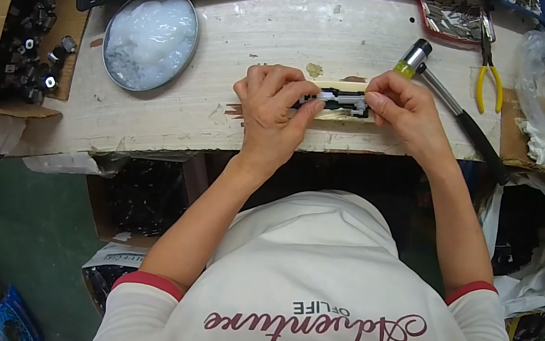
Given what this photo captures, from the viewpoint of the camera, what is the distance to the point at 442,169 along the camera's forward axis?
24.5cm

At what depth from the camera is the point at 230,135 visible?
34.9 cm

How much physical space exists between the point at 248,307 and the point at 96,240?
1.223 m

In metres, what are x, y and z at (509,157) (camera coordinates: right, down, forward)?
(0.345, -0.025, 0.309)

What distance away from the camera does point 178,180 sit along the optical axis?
2.658 feet

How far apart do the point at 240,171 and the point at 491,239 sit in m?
0.487

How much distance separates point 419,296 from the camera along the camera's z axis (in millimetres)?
225

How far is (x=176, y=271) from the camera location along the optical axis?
30.5 cm

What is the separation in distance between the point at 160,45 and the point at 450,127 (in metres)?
0.381

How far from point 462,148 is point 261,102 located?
27.2 centimetres

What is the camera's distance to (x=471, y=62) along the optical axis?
1.000 ft

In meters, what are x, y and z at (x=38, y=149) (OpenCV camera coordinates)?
(-0.411, -0.044, 0.379)

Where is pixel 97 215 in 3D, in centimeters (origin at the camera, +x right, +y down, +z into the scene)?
(-61.0, 15.2, 86.0)

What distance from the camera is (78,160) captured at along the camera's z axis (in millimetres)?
374

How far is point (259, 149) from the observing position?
0.281 metres

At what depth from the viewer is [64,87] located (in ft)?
1.166

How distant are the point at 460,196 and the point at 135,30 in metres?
0.433

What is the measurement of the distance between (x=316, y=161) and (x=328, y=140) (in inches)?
9.09
